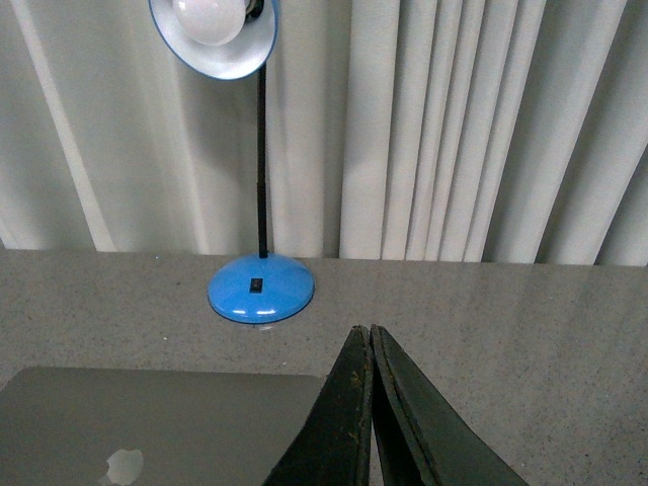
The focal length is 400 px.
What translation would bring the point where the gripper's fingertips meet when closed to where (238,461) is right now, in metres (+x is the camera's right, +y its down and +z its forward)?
(-0.080, 0.155, 0.233)

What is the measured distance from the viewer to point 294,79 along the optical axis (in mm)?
475

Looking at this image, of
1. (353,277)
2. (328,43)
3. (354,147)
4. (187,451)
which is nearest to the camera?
(187,451)

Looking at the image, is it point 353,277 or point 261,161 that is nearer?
point 261,161

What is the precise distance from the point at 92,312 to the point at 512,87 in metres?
0.581

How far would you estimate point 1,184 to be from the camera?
58.2cm

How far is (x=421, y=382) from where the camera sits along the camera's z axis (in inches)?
3.03

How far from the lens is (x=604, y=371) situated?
1.408 ft

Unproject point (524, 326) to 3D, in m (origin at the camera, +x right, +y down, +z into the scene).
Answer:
(0.246, 0.096, 0.491)

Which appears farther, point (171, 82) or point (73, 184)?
point (73, 184)

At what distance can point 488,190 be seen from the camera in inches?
21.52

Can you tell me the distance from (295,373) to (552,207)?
1.411 feet

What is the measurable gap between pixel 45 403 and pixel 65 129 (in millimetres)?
339

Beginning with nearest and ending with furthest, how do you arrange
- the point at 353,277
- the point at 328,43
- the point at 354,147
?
the point at 328,43, the point at 354,147, the point at 353,277

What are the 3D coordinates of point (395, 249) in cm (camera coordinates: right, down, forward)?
(10.7, 0.2, 61.1)

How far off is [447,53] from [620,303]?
399mm

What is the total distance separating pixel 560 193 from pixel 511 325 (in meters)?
0.238

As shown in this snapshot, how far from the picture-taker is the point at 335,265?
1.981ft

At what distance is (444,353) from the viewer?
1.478 feet

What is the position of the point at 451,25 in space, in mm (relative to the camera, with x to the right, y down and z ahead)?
(135, -238, 428)

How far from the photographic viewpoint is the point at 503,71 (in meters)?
0.459

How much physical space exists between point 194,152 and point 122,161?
0.122 m

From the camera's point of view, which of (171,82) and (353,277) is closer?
(171,82)

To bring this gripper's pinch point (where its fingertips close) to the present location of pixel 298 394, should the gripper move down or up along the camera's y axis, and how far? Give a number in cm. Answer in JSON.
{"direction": "down", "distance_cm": 12.1}

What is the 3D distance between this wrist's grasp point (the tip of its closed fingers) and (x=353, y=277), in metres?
0.479

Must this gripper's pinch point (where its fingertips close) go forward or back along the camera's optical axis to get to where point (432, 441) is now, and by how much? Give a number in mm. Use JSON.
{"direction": "back", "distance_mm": 37}

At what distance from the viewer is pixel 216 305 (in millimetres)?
507
